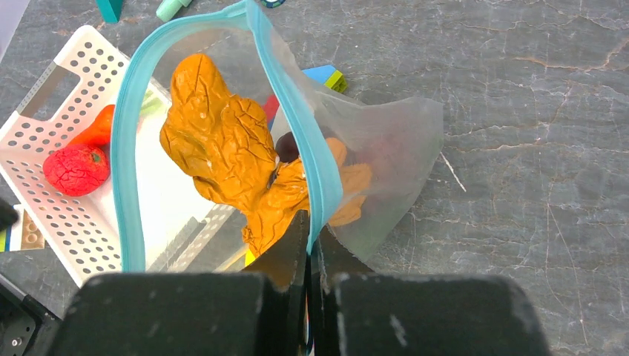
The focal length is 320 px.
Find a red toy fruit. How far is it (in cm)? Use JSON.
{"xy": [77, 165], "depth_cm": 39.5}
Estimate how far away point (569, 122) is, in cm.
31.2
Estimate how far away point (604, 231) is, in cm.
29.3
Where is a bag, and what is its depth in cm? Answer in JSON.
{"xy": [389, 133], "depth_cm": 34.6}
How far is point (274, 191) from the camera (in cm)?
18.8
